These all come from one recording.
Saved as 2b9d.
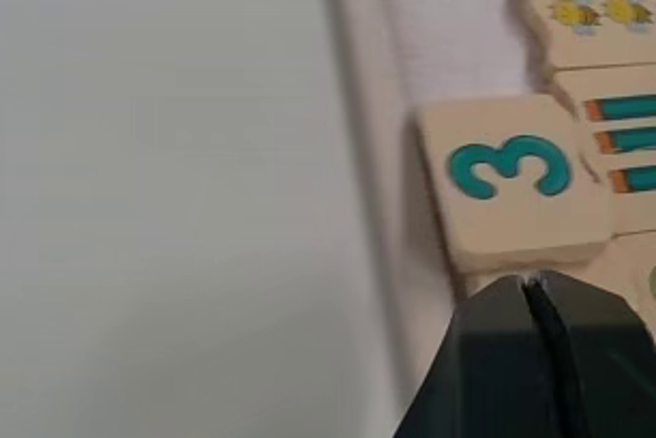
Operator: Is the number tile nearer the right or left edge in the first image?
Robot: Right
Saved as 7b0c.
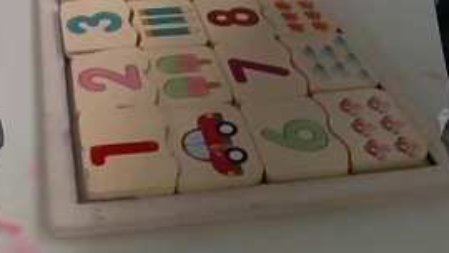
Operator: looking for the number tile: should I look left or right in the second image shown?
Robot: Left
